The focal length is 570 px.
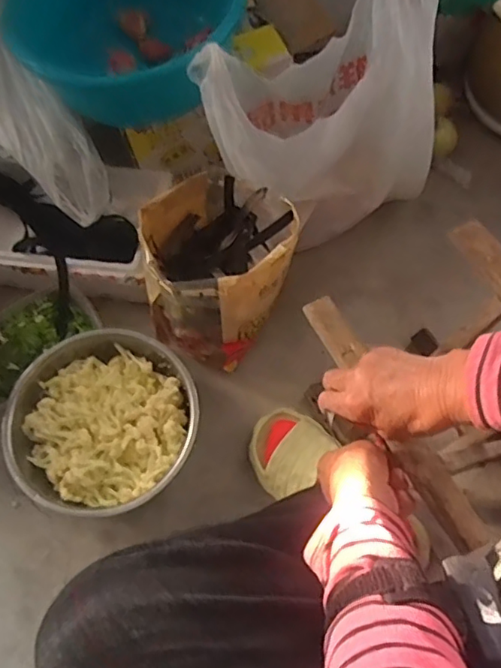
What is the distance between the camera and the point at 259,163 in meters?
0.71

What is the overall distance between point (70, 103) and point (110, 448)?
465 mm

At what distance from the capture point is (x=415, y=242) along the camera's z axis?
0.92m

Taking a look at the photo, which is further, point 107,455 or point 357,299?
point 357,299

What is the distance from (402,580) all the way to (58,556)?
21.04 inches

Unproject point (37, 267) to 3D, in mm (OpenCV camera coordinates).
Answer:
(-312, -98, 850)

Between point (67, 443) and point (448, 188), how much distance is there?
27.77 inches

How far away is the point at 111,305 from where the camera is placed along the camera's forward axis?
88.5 cm

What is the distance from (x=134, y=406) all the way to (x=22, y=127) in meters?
0.41

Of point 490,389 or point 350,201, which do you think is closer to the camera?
point 490,389

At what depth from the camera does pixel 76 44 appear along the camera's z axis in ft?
2.65

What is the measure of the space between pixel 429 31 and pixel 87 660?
68.4 cm

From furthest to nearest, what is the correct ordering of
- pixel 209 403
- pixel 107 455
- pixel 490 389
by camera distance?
pixel 209 403
pixel 107 455
pixel 490 389

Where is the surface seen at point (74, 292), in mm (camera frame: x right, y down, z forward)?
(-261, -62, 859)

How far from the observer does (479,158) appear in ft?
3.11

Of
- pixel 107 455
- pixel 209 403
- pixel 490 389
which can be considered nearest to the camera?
pixel 490 389

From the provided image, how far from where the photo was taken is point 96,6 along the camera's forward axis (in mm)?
830

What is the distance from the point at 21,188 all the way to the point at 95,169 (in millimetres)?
189

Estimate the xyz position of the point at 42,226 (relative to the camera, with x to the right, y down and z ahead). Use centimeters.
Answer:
(-33.8, -17.5, 94.1)

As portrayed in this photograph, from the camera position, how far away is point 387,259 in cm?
90.6

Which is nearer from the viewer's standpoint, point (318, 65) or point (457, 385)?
point (457, 385)

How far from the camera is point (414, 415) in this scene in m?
0.45

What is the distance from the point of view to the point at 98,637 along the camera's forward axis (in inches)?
13.24
